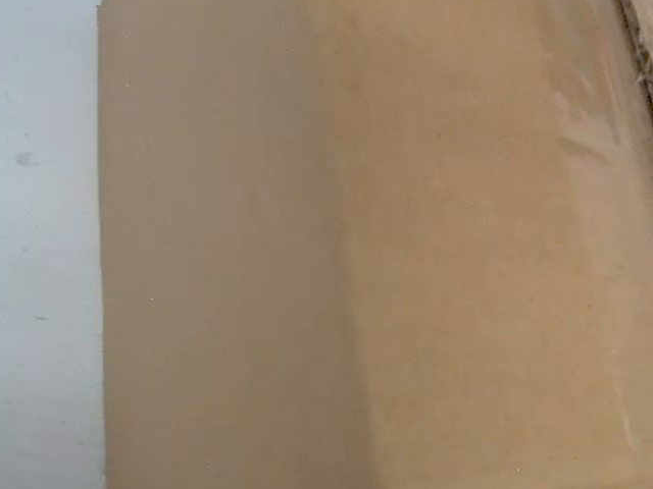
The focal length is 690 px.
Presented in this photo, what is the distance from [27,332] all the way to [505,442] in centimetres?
17.9

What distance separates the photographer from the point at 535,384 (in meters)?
0.090

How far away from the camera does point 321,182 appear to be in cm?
9.7

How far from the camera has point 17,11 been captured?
27.5cm

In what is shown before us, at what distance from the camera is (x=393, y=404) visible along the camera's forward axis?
0.083 meters

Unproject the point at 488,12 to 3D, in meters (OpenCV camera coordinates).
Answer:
(0.028, -0.037, 0.117)

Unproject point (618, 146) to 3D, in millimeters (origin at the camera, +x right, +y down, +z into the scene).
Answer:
(53, -17, 118)

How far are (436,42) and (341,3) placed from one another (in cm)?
1.5

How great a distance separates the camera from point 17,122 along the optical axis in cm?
25.8

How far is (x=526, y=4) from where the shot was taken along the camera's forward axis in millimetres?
123

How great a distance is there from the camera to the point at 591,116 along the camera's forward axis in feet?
0.389

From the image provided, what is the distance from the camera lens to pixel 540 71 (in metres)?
0.117

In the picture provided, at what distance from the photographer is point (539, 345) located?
0.306 ft

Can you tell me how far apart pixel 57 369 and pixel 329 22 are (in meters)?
0.159

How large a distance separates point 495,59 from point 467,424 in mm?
59

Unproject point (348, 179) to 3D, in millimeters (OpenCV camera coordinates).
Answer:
(4, -8, 94)

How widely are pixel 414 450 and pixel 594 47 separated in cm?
8.5
